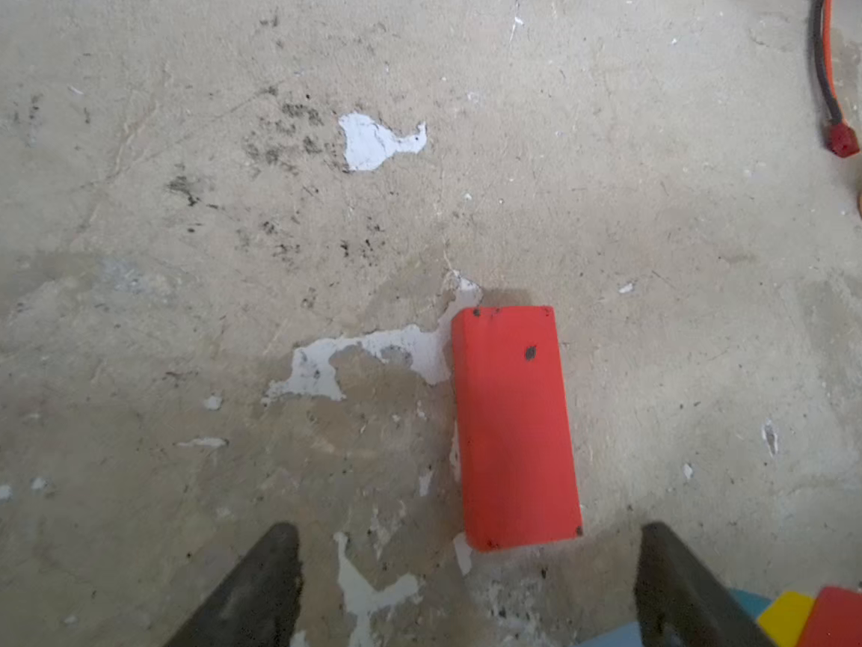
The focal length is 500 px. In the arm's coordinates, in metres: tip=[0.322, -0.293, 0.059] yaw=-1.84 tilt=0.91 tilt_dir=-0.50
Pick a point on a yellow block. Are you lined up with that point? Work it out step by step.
Yellow block: pixel (784, 621)
Spot straight below the gripper: (415, 542)
Offset right in the image ~ 0.081 m
Offset up in the image ~ -0.015 m
Image right, in the arm's axes = (cos(yaw), sin(yaw)) = (cos(-1.84), sin(-1.84)) = (-0.266, -0.964)
Image up, in the arm's axes = (-sin(yaw), cos(yaw)) = (0.964, -0.266)
Move = offset right * image right + offset up * image up = 0.081 * (-0.266, -0.964) + (-0.015) * (0.964, -0.266) = (-0.036, -0.074) m
Goal = tip + move = (0.322, -0.293) + (-0.036, -0.074) = (0.286, -0.367) m
Length of the move = sqrt((-0.036)**2 + (-0.074)**2) = 0.082 m
Lined up (within 0.02 m)? 0.082 >= 0.02, so no
